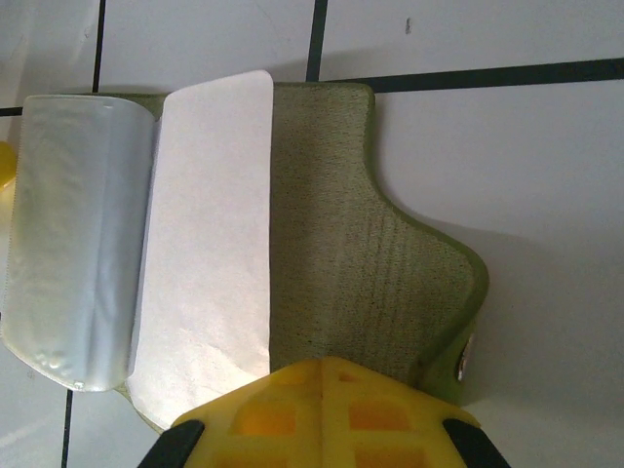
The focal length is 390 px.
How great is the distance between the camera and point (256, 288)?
0.103m

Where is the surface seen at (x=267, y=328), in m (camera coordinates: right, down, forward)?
(-0.012, 0.024, 0.101)

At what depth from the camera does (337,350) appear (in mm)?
93

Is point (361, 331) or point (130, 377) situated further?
point (130, 377)

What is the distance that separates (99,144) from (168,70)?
3.4 cm

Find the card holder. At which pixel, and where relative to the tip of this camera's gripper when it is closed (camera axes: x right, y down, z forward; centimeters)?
[331,244], offset (0.3, -3.3, 0.2)

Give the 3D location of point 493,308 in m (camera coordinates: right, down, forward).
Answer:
(0.038, 0.015, 0.080)

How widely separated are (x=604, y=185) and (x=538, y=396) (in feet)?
0.140

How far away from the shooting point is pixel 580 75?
0.240ft

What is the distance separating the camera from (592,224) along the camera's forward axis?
72 mm

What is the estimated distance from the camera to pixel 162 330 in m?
0.121

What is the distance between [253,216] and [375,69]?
0.158 feet

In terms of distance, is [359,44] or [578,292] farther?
[359,44]

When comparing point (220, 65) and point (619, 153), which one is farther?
point (220, 65)

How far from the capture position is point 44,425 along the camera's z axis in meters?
0.167

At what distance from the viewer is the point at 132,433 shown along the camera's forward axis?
0.453 ft

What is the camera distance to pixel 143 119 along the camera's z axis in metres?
0.127

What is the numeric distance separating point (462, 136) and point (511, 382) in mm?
53
